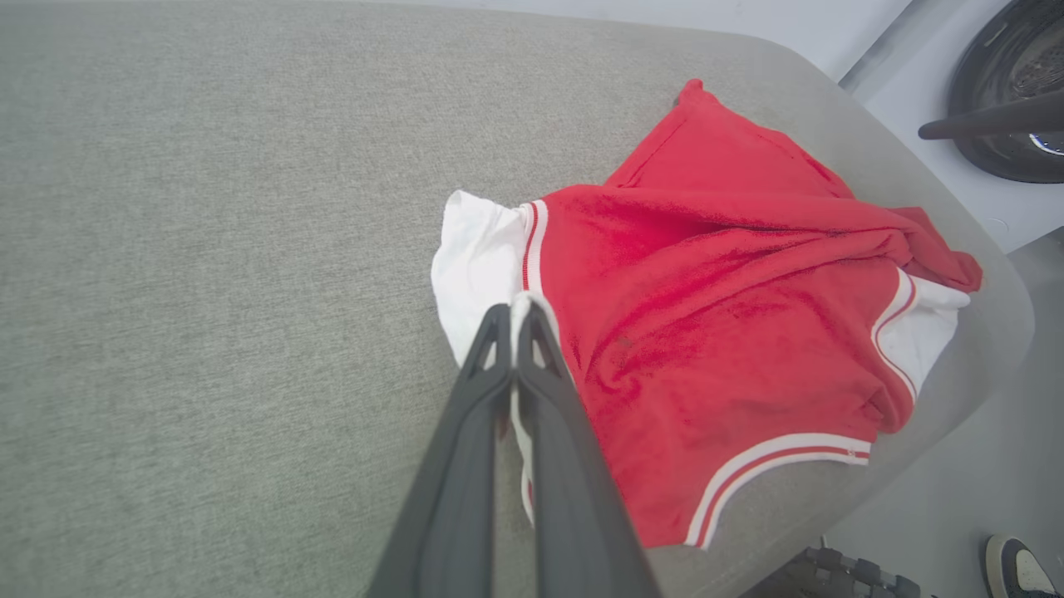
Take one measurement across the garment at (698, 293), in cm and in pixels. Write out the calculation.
True span ≈ 23.8 cm
Edge pixels: (586, 185), (868, 459)
Span in pixels = sqrt((868 - 586)^2 + (459 - 185)^2) = 393 px
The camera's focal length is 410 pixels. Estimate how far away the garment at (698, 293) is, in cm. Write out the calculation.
Depth = focal length * true span / span in pixels = 410 * 23.8 / 393 = 24.8 cm
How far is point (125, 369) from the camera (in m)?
0.157
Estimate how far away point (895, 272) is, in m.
0.287
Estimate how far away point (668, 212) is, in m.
0.255
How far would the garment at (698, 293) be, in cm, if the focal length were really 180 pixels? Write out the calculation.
Depth = focal length * true span / span in pixels = 180 * 23.8 / 393 = 10.9 cm
